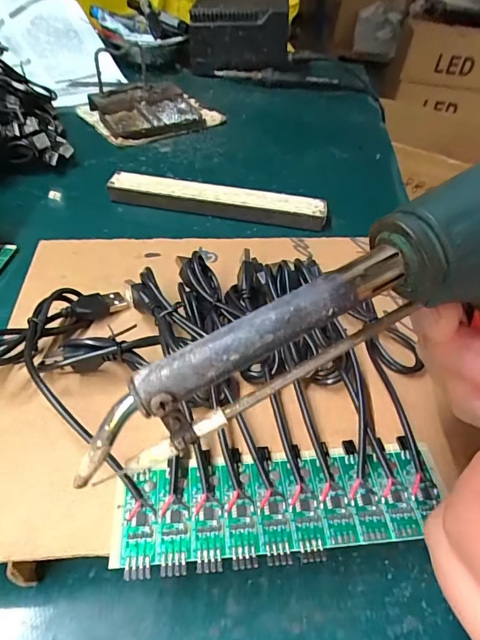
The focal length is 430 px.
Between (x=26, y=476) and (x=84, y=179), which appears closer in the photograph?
(x=26, y=476)

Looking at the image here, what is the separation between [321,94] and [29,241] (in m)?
0.477

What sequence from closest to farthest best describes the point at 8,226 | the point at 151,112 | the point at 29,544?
the point at 29,544 < the point at 8,226 < the point at 151,112

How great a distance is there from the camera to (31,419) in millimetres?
205

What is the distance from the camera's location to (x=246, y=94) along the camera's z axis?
2.044ft

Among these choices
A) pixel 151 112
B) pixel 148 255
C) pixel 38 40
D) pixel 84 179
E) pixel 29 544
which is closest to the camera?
pixel 29 544

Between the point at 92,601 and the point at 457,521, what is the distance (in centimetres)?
15.2

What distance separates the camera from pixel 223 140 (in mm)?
522

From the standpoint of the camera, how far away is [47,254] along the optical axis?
291 mm

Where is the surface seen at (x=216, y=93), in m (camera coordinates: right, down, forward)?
(-0.034, -0.328, 0.629)

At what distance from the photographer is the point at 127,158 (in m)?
0.467

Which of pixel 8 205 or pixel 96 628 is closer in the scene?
pixel 96 628

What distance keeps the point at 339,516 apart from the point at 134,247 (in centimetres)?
21.5

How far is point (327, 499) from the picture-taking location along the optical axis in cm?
18.4

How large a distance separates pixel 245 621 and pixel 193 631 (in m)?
0.022

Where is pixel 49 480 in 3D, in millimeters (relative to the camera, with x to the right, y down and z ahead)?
(-82, 69, 186)

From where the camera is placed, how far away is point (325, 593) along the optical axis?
0.628ft

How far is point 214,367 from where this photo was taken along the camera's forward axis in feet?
0.374

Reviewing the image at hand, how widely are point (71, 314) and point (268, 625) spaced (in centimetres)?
17.8

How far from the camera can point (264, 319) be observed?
0.117 metres

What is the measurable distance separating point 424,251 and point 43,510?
0.172 metres

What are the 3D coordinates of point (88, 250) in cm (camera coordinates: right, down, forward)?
(-10.4, -4.8, 29.9)
